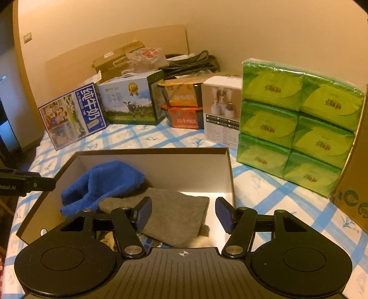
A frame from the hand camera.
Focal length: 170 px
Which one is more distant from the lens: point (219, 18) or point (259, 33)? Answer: Point (219, 18)
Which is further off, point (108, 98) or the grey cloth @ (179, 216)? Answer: Point (108, 98)
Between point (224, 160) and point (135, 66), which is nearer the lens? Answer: Point (224, 160)
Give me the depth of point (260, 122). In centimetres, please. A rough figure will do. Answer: 34 cm
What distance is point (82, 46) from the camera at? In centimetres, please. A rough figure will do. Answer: 100 cm
